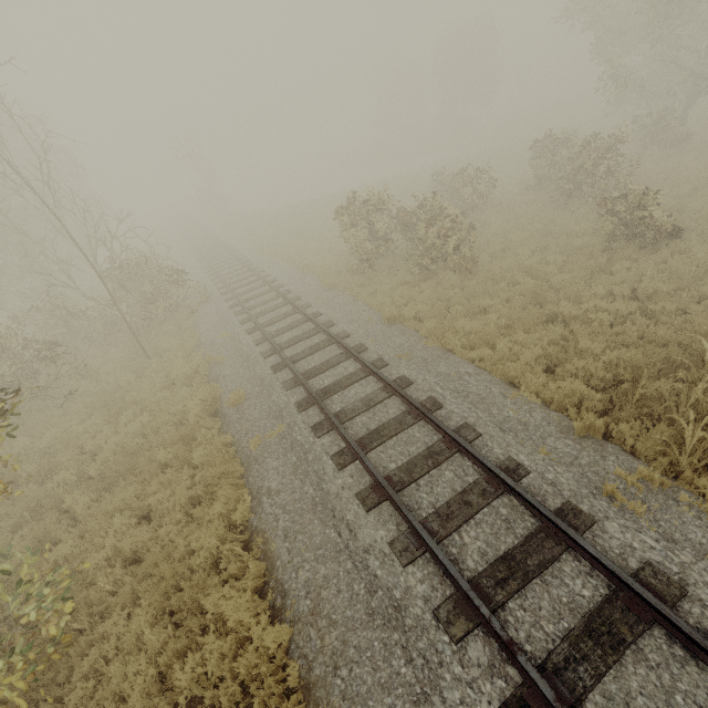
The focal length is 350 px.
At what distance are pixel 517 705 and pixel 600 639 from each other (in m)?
1.14

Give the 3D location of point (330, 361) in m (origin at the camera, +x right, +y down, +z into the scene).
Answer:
(-0.65, 0.20, 9.62)

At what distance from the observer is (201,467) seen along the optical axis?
8.08 metres

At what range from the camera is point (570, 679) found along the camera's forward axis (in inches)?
144

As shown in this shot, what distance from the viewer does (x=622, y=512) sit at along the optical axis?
16.2 feet

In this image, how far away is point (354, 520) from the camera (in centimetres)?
573

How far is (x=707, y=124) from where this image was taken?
21516 millimetres

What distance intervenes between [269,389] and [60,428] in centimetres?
633

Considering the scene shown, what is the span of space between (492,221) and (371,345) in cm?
1073

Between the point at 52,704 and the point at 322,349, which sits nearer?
the point at 52,704

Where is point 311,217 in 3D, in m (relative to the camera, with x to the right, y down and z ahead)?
(-3.34, -10.73, 27.80)

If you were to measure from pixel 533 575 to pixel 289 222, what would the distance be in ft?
90.8

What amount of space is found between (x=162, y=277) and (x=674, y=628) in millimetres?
17606

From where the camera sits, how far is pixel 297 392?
893 cm

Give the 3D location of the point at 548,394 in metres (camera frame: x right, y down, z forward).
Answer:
(3.98, 0.83, 7.25)

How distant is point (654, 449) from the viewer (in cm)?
587

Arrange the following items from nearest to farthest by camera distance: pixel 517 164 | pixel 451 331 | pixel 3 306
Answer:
1. pixel 451 331
2. pixel 3 306
3. pixel 517 164

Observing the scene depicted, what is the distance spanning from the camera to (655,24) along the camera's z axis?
15938 mm

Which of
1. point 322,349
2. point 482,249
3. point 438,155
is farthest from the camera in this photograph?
point 438,155

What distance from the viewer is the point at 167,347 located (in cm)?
1360

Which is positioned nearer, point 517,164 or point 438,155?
point 517,164

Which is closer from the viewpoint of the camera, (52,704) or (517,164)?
(52,704)
